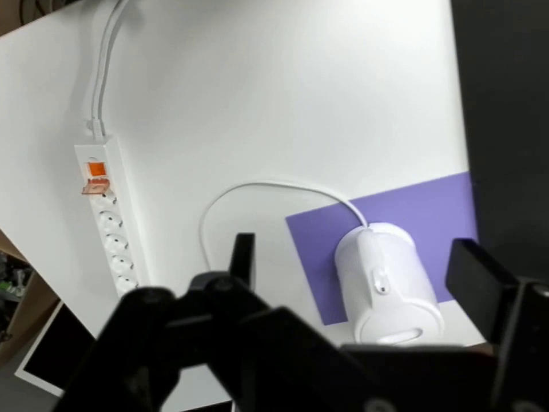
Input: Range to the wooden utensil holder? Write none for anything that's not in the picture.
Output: none
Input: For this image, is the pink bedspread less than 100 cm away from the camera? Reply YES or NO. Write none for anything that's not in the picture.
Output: none
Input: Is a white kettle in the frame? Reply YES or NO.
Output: YES
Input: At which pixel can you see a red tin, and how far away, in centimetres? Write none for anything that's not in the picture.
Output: none
